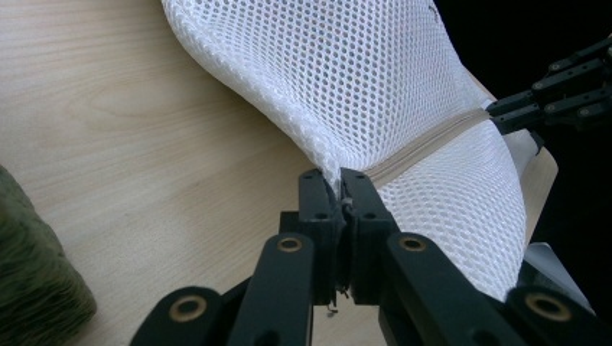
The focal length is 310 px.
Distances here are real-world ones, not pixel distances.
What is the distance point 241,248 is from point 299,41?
129 mm

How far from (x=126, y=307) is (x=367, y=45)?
20.1cm

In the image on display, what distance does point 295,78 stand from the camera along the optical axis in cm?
19.0

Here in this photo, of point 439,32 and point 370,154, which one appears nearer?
point 370,154

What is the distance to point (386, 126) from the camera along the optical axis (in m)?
0.21

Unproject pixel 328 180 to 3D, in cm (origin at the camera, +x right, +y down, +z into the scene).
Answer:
(0.9, 0.3, 11.8)

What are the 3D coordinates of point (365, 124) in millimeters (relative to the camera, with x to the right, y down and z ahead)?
(39, -30, 200)

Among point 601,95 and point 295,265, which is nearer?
point 295,265

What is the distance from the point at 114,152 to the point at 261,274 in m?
0.14

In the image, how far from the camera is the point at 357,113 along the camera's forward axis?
0.20 meters

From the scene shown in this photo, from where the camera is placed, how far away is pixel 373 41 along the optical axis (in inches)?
8.31

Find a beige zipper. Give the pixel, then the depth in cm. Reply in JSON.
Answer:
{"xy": [425, 144], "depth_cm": 22.9}

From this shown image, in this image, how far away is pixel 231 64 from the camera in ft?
0.50

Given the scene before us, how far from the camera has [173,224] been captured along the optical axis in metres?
0.16

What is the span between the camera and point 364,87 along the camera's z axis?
0.20 metres

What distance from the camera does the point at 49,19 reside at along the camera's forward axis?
0.610 feet

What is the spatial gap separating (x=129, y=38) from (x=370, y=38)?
6.31 inches

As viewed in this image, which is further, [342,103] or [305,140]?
[342,103]
